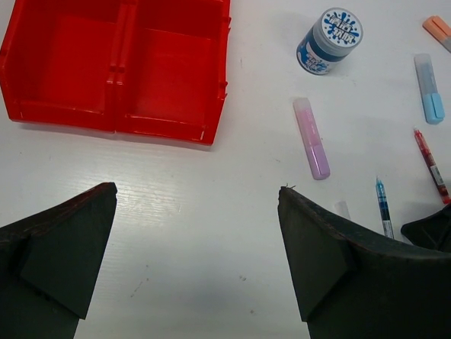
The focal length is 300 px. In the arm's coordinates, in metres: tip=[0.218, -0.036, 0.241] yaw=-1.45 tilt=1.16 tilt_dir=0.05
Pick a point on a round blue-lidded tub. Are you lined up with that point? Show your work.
Round blue-lidded tub: at (337, 33)
Where the gripper would land, going straight down: (170, 220)
Offset right in the picture ≈ 0.203 m
Offset up in the picture ≈ 0.240 m
Picture right, in the arm's axes = (cos(yaw), sin(yaw)) = (cos(-1.45), sin(-1.45)) = (0.121, -0.993)
Picture up, in the arm's axes = (-sin(yaw), cos(yaw)) = (0.993, 0.121)
Move = offset right × picture right + offset up × picture up = 0.203 × (0.121, -0.993) + 0.240 × (0.993, 0.121) = (0.263, -0.173) m
New position = tip + move = (0.218, -0.036) + (0.263, -0.173) = (0.481, -0.209) m
Length of the move = √(0.263² + (-0.173)²) = 0.315 m
Lined up (within 0.02 m)? 0.315 ≥ 0.02, so no
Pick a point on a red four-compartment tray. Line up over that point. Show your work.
Red four-compartment tray: at (64, 67)
Where the gripper would land, going straight down: (170, 220)
Offset right in the picture ≈ -0.147 m
Offset up in the picture ≈ 0.192 m
Picture right, in the arm's axes = (cos(yaw), sin(yaw)) = (cos(-1.45), sin(-1.45)) = (0.121, -0.993)
Picture up, in the arm's axes = (-sin(yaw), cos(yaw)) = (0.993, 0.121)
Move = offset right × picture right + offset up × picture up = -0.147 × (0.121, -0.993) + 0.192 × (0.993, 0.121) = (0.173, 0.169) m
New position = tip + move = (0.218, -0.036) + (0.173, 0.169) = (0.391, 0.133) m
Length of the move = √(0.173² + 0.169²) = 0.242 m
Already lined up (within 0.02 m)? 0.242 ≥ 0.02, so no
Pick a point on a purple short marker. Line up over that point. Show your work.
Purple short marker: at (316, 155)
Where the gripper would land, going straight down: (170, 220)
Offset right in the picture ≈ 0.193 m
Offset up in the picture ≈ 0.089 m
Picture right, in the arm's axes = (cos(yaw), sin(yaw)) = (cos(-1.45), sin(-1.45)) = (0.121, -0.993)
Picture up, in the arm's axes = (-sin(yaw), cos(yaw)) = (0.993, 0.121)
Move = offset right × picture right + offset up × picture up = 0.193 × (0.121, -0.993) + 0.089 × (0.993, 0.121) = (0.112, -0.181) m
New position = tip + move = (0.218, -0.036) + (0.112, -0.181) = (0.330, -0.217) m
Length of the move = √(0.112² + (-0.181)²) = 0.213 m
Already lined up (within 0.02 m)? 0.213 ≥ 0.02, so no
